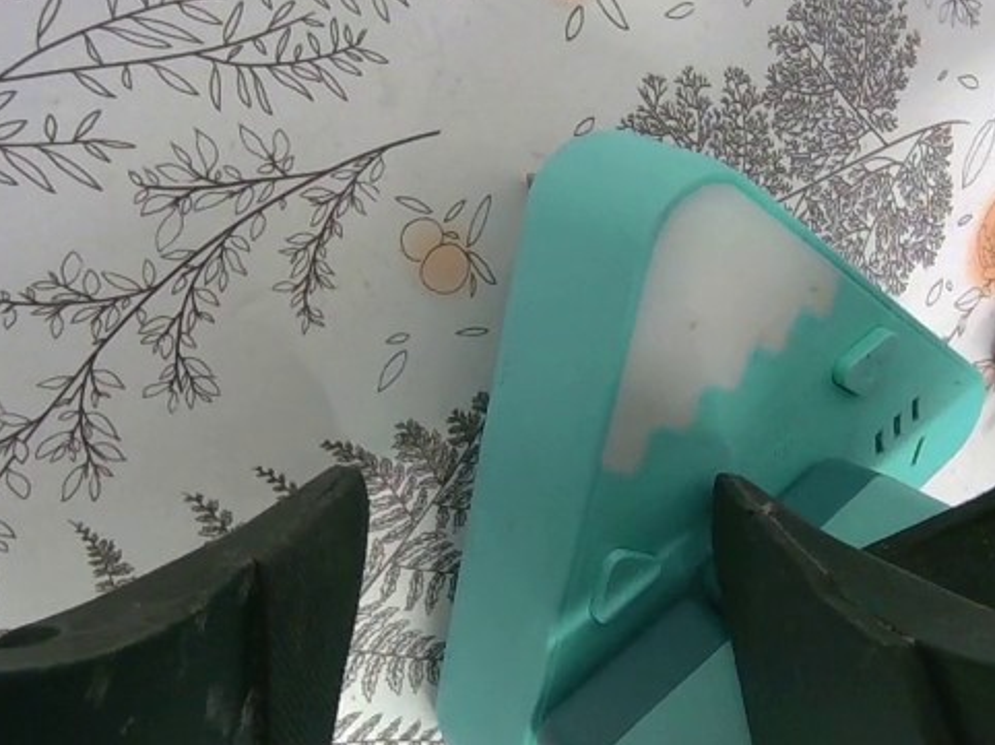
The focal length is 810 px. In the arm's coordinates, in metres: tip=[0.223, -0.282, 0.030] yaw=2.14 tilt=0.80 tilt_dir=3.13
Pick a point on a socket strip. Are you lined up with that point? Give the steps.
Socket strip: pixel (702, 283)
Going straight down, the gripper lands at: (535, 487)
Gap right in the image ≈ 0.015 m
Gap up in the image ≈ 0.038 m
Image right, in the arm's axes = (cos(yaw), sin(yaw)) = (cos(2.14), sin(2.14)) = (-0.539, 0.842)
Image up, in the arm's axes = (-sin(yaw), cos(yaw)) = (-0.842, -0.539)
Move = gap right * image right + gap up * image up = 0.015 * (-0.539, 0.842) + 0.038 * (-0.842, -0.539) = (-0.040, -0.008) m
Target = tip + move = (0.223, -0.282) + (-0.040, -0.008) = (0.183, -0.290) m
Length of the move = sqrt((-0.040)^2 + (-0.008)^2) = 0.041 m
Lined up (within 0.02 m)? 0.041 >= 0.02, so no
